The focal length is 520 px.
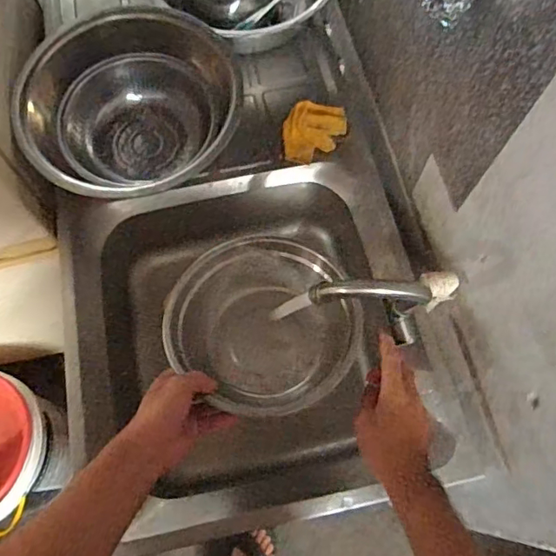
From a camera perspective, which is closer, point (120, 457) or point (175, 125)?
point (120, 457)

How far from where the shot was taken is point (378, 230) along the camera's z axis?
79.6 cm

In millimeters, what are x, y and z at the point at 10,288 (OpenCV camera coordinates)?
(-647, 25, 1229)

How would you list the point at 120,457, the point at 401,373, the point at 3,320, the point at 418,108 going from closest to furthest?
the point at 120,457 < the point at 401,373 < the point at 418,108 < the point at 3,320

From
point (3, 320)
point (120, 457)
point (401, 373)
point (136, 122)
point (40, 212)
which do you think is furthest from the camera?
point (3, 320)

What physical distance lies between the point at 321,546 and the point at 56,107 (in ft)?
3.98

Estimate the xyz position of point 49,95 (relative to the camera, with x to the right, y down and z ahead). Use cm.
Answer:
(-35.4, -28.2, 77.1)

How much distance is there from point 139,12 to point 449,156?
537 millimetres

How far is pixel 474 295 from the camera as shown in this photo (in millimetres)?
659

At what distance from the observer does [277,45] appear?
89.6 centimetres

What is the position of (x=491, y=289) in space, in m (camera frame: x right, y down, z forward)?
(0.247, 0.012, 0.616)

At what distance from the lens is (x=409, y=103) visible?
738mm

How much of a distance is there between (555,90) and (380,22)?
431mm

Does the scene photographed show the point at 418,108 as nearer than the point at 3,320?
Yes

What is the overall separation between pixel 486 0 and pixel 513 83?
0.09 meters

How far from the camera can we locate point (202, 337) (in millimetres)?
690

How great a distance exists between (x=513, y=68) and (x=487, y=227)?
0.573 feet

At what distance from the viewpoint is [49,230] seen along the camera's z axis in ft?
2.68

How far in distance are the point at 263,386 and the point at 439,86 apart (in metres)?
0.43

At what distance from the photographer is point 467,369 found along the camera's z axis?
2.383ft

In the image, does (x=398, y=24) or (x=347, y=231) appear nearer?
(x=398, y=24)

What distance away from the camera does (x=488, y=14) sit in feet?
1.64

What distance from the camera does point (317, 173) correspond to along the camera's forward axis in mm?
823
